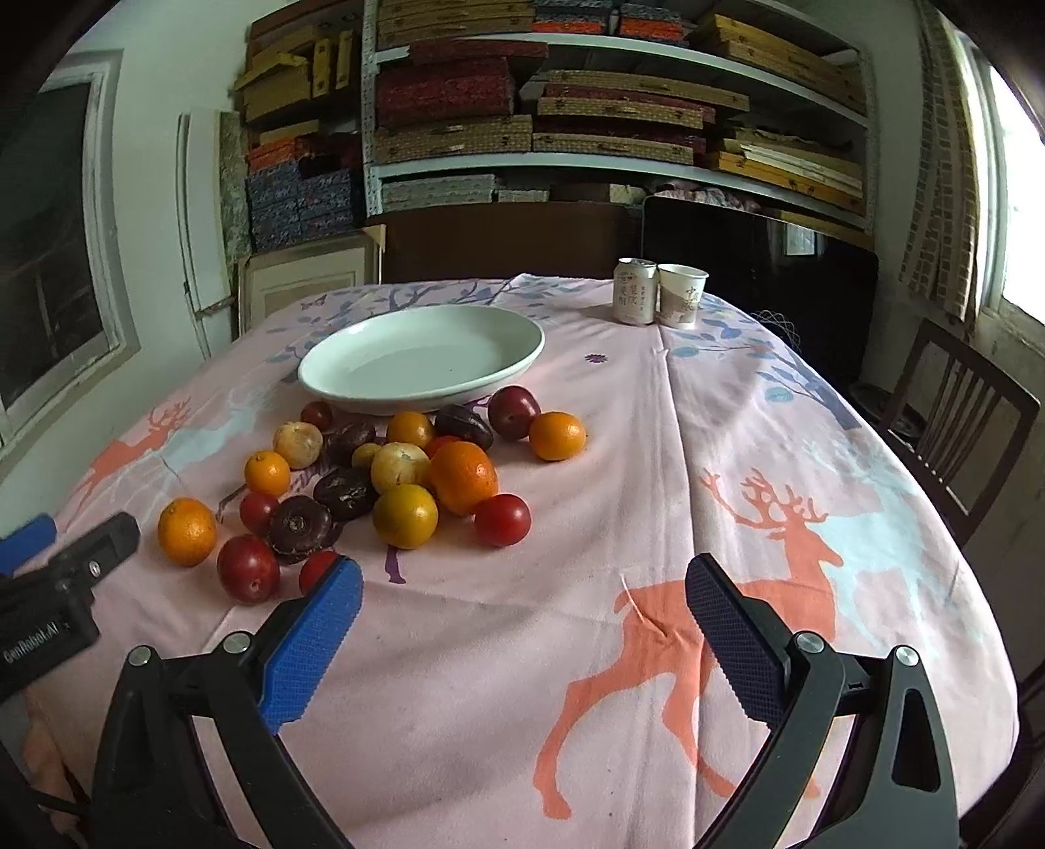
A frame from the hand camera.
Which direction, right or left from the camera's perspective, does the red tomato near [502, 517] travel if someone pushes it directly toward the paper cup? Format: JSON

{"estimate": "right"}

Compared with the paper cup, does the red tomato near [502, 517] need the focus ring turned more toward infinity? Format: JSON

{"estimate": "no"}

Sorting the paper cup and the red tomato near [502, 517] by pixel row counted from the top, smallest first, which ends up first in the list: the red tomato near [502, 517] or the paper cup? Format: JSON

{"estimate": "the paper cup"}

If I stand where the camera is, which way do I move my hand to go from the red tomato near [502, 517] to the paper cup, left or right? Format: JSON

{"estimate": "right"}

